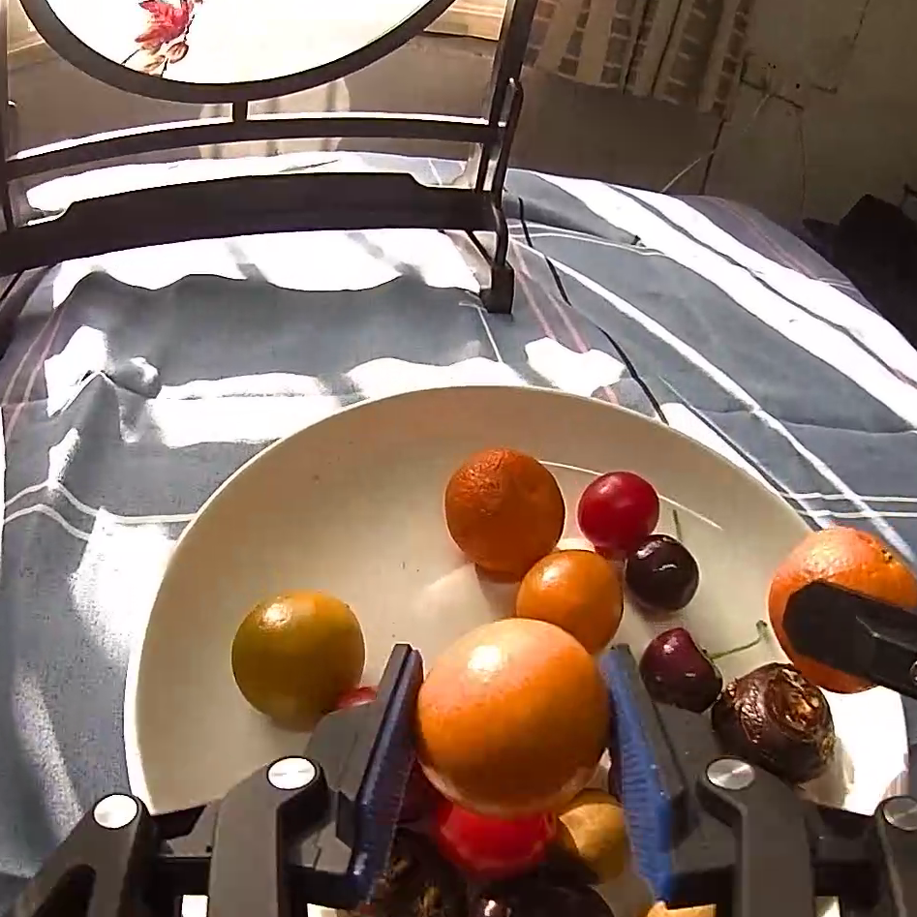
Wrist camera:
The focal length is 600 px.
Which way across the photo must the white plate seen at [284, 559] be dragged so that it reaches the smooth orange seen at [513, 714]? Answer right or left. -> Right.
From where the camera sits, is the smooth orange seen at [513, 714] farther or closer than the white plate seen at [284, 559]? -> Closer.
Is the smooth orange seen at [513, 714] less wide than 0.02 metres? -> No.
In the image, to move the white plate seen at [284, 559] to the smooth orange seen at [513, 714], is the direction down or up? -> Down.
